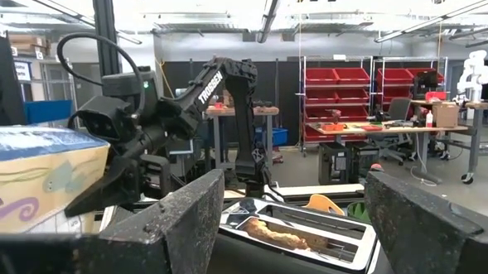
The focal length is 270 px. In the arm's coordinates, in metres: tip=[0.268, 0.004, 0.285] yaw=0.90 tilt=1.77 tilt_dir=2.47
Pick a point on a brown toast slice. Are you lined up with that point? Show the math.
Brown toast slice: at (273, 233)
Going straight down, the gripper lands: below the image
Offset right in the image ≈ -0.006 m
Offset up in the image ≈ 0.160 m
Image right, in the arm's axes = (cos(yaw), sin(yaw)) = (cos(0.90), sin(0.90)) = (0.622, 0.783)
Image up, in the arm's axes = (-sin(yaw), cos(yaw)) = (-0.783, 0.622)
Move = offset right × image right + offset up × image up = -0.006 × (0.622, 0.783) + 0.160 × (-0.783, 0.622) = (-0.129, 0.095) m
Goal = tip + move = (0.268, 0.004) + (-0.129, 0.095) = (0.139, 0.099) m
Length of the move = √((-0.129)² + 0.095²) = 0.160 m
Lined up (within 0.02 m)? 0.160 ≥ 0.02, so no
